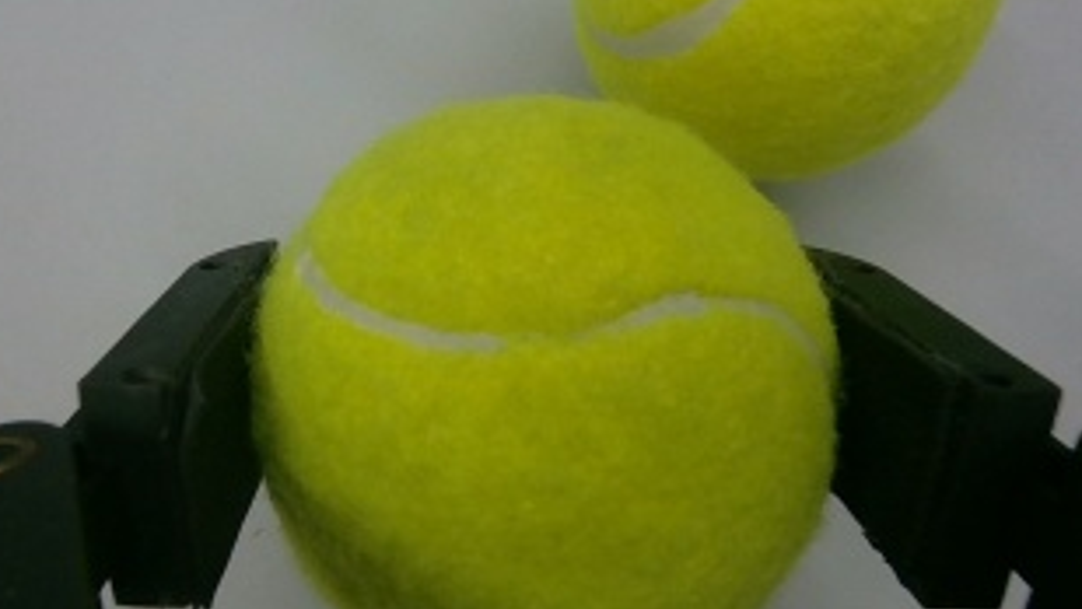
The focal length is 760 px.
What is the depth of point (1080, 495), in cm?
6.2
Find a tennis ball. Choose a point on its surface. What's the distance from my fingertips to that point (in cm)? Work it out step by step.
Where the fingertips would meet: at (524, 292), depth ≈ 11.2 cm
Tennis ball: at (544, 355), depth ≈ 6.2 cm
Forward = object depth - fingertip depth = 6.2 - 11.2 = -5.0 cm
Right of the fingertips ≈ -0.2 cm
Down from the fingertips ≈ 0.2 cm
Distance = √(forward² + right² + down²) = √((-5.0)² + (-0.2)² + 0.2²) = 5.0 cm
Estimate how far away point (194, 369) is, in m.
0.069
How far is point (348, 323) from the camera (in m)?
0.068
